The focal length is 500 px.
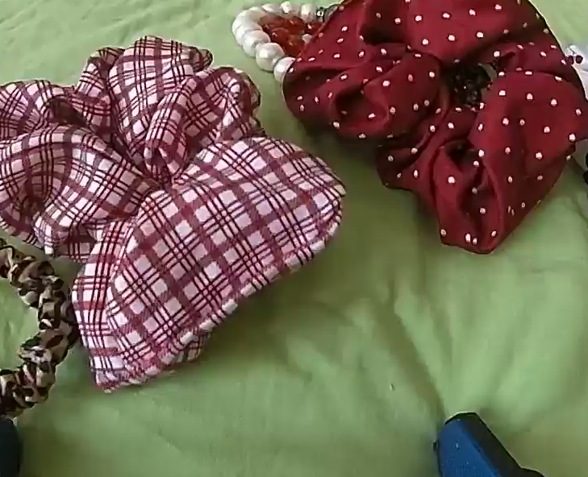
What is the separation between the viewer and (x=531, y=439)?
0.316 feet

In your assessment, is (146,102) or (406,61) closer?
(146,102)

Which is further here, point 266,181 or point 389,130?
point 389,130

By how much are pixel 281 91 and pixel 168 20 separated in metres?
0.073

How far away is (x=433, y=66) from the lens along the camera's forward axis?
0.427 ft

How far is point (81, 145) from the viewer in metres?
0.101

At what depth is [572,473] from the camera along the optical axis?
0.090 meters

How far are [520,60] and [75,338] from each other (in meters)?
0.137

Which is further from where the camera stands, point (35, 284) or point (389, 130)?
point (389, 130)

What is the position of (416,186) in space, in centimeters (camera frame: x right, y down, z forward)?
(3.3, -1.4, 13.2)

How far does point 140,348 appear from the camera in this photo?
0.291 feet

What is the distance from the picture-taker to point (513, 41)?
0.126 metres

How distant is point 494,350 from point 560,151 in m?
0.057

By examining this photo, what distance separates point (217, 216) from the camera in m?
0.091

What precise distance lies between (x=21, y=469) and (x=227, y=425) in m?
0.046

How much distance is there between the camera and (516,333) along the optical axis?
0.114 meters

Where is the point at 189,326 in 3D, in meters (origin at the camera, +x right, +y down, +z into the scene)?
(-0.019, 0.016, 0.090)

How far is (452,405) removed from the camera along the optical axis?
0.335ft

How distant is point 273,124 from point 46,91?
69 millimetres

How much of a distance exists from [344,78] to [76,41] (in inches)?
4.79

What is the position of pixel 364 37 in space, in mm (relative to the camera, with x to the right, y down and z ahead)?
(21, -57, 133)
